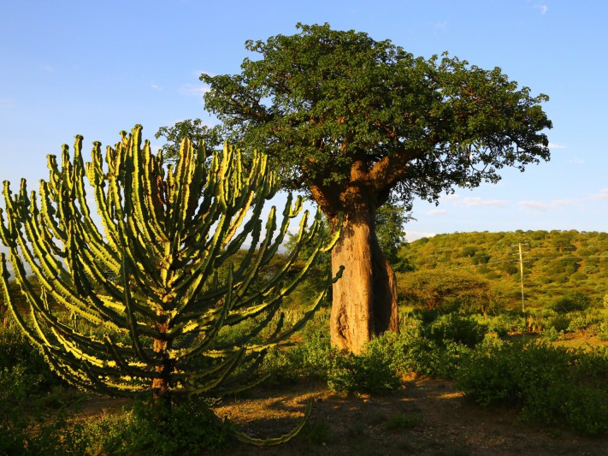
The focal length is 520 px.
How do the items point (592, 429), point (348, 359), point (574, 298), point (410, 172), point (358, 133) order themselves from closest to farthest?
1. point (592, 429)
2. point (348, 359)
3. point (358, 133)
4. point (410, 172)
5. point (574, 298)

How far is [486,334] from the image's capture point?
1708cm

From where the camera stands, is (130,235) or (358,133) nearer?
(130,235)

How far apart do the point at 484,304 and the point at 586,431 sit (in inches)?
888

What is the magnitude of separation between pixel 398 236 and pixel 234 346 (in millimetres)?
20515

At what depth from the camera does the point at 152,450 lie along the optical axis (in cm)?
579

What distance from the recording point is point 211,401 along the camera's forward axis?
830 cm

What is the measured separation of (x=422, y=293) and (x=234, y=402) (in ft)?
69.7

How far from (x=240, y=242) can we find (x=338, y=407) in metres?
4.04

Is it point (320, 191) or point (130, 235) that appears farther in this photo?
point (320, 191)

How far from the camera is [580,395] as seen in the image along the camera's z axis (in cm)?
756

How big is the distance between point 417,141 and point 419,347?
188 inches

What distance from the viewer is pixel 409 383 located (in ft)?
35.5

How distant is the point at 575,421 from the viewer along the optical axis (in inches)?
289

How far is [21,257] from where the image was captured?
5.67 meters

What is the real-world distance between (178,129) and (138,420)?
30.3 ft

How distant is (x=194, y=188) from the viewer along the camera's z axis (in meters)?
6.07

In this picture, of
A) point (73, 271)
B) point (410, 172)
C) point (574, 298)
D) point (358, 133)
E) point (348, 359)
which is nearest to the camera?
point (73, 271)

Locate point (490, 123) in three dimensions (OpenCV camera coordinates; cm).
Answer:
(443, -248, 1236)

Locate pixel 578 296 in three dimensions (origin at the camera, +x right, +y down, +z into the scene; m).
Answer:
(15.91, 3.96, 30.11)

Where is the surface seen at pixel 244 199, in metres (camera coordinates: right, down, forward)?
(-0.70, -0.33, 6.14)

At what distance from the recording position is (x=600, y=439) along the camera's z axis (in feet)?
23.9

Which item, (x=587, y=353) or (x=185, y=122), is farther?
(x=185, y=122)
